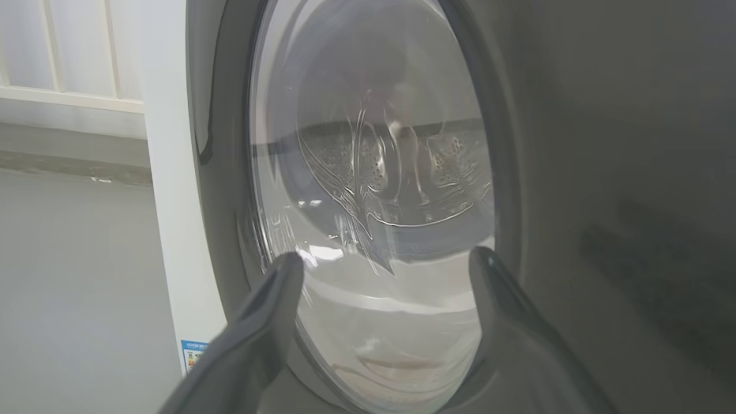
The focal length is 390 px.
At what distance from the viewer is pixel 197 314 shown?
0.529m

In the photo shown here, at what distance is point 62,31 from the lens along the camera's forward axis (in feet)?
3.566

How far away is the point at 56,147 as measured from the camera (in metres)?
1.215

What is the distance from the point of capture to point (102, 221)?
1026 millimetres

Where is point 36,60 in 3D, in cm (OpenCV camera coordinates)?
(-94.5, -41.8, 112.2)

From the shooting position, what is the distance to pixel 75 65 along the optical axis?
3.718 ft

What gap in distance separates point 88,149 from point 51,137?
15.0cm

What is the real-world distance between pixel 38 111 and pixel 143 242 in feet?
2.259

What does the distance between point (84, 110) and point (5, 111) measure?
0.828 feet

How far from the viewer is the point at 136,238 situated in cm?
98.0

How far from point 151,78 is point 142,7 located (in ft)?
0.214

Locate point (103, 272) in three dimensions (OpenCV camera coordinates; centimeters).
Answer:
(-55.9, 13.8, 86.2)

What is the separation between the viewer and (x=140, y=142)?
4.253 ft

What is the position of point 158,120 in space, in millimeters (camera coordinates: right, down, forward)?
(-215, -89, 409)

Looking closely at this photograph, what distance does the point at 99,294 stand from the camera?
2.626 feet

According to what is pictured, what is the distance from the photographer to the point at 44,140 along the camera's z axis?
1242 millimetres
